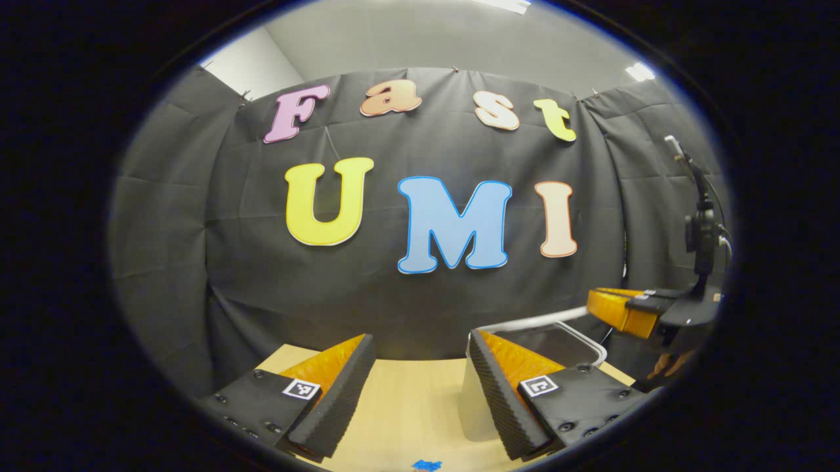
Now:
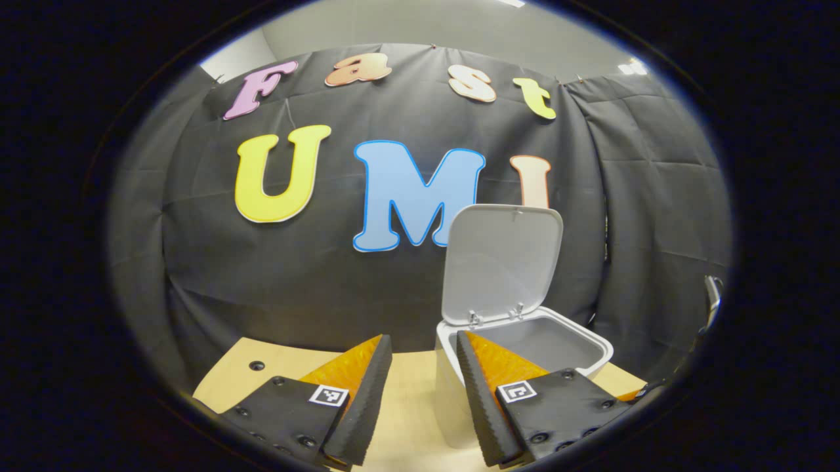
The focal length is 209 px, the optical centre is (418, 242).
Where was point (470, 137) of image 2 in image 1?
[498, 168]
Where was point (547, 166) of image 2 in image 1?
[569, 191]
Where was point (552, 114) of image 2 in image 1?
[572, 135]
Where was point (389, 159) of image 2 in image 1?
[428, 194]
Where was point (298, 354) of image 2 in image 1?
hidden
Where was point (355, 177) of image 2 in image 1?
[399, 209]
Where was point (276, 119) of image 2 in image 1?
[319, 148]
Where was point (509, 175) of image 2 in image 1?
[534, 201]
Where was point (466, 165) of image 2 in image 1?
[495, 196]
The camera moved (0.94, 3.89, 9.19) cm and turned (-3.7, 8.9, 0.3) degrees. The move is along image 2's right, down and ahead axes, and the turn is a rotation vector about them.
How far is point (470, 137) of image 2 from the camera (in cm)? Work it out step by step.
In image 1: (498, 168)
Lens distortion: too large to triangulate
Depth by eye ≈ 56.0 cm
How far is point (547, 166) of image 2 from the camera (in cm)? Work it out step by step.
In image 1: (569, 191)
Lens distortion: too large to triangulate
Depth by eye ≈ 61.0 cm
